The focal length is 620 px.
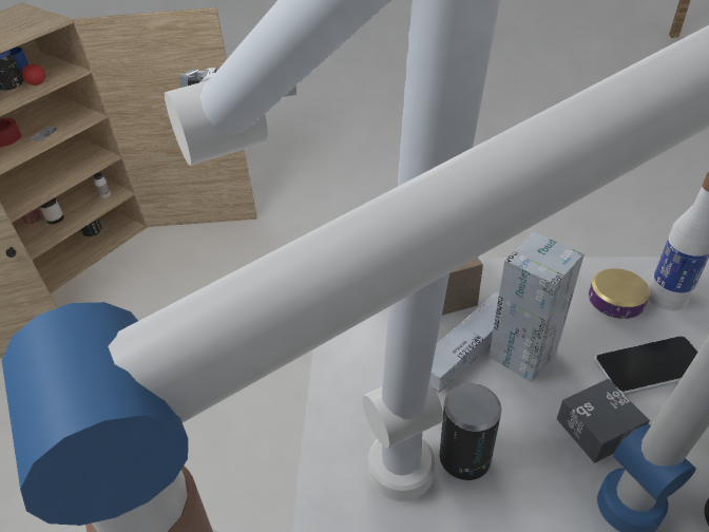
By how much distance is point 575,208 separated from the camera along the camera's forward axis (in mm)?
2430

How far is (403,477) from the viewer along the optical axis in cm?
75.3

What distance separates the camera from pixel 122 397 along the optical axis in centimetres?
20.0

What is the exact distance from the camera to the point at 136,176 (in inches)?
90.49

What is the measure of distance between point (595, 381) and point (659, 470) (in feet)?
0.803

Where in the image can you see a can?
(618, 293)

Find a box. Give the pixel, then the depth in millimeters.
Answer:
(599, 419), 788 millimeters

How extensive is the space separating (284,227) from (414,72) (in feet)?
6.830

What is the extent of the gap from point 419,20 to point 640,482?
56.0cm

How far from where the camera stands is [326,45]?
394 millimetres

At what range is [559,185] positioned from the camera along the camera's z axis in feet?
0.826

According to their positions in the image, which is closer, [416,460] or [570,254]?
[416,460]

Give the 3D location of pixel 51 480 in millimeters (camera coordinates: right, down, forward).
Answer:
(-97, 69, 194)

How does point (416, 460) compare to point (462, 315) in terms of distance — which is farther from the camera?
point (462, 315)

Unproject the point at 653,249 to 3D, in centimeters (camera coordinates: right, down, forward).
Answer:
(107.1, -5.9, 223.8)

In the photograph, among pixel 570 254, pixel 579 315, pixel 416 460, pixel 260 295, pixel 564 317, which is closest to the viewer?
pixel 260 295

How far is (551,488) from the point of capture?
0.773m

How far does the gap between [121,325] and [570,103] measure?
204 mm

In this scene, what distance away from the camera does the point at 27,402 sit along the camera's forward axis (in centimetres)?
20.1

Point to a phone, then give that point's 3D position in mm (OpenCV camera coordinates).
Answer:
(647, 364), at (419, 141, 894)
